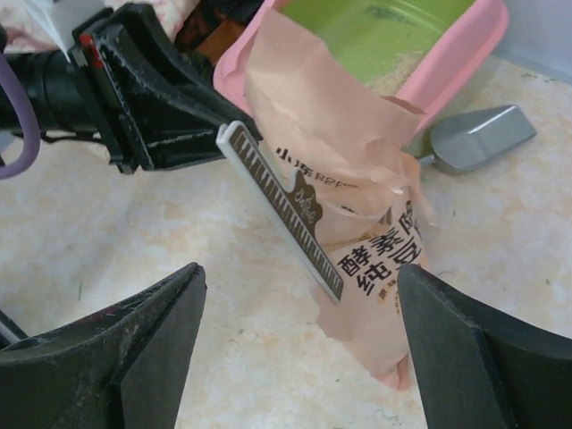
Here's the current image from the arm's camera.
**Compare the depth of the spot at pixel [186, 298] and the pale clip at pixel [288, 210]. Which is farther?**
the pale clip at pixel [288, 210]

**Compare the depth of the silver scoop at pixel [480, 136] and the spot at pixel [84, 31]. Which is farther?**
the silver scoop at pixel [480, 136]

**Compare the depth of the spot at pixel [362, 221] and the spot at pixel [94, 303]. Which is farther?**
the spot at pixel [94, 303]

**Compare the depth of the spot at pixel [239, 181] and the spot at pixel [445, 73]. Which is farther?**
the spot at pixel [239, 181]

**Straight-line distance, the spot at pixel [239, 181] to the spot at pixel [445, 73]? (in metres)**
0.304 meters

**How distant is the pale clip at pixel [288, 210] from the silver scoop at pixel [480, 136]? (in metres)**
0.397 meters

